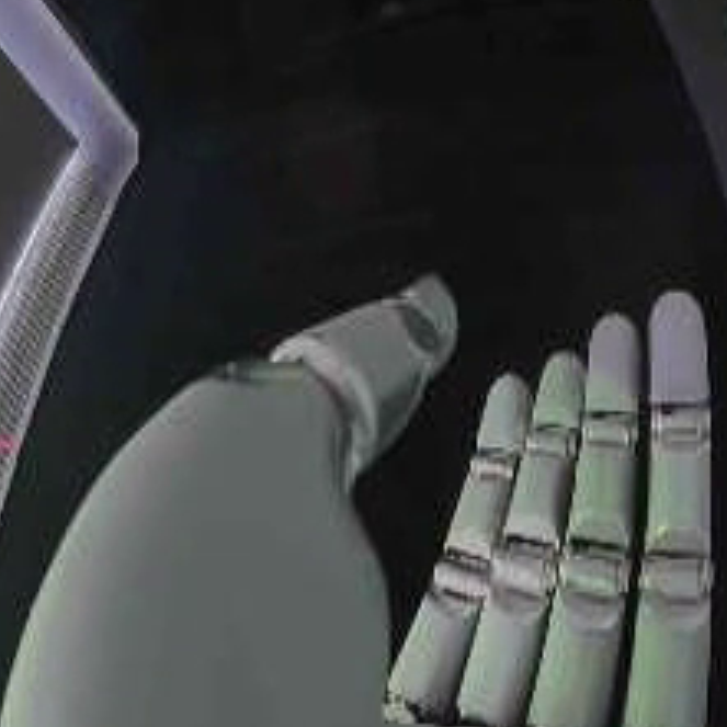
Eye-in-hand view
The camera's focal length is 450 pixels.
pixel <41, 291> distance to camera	1.3 meters
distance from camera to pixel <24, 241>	1.3 meters
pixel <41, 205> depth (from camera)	1.4 meters
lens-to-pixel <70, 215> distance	1.4 meters
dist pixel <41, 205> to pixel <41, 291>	0.3 meters
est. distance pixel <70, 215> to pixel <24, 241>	0.2 meters
